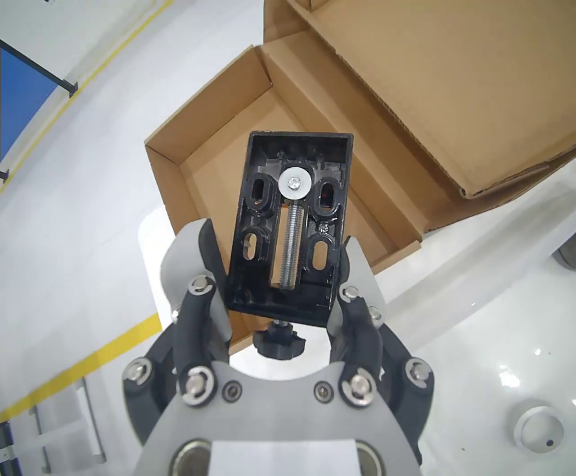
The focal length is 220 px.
camera to the surface at column 228, row 241 distance pls about 11.8 inches
camera to the cardboard box @ column 167, row 172 distance pls about 12.5 inches
camera to the surface at column 90, row 216 distance pls about 56.6 inches
camera to the surface at column 476, row 441 distance pls about 7.0 inches
camera to the surface at column 210, row 207 distance pls about 12.7 inches
camera to the surface at column 391, row 295 distance pls about 8.8 inches
Tell me the distance from the viewpoint to the surface at column 253, row 121. about 12.7 inches
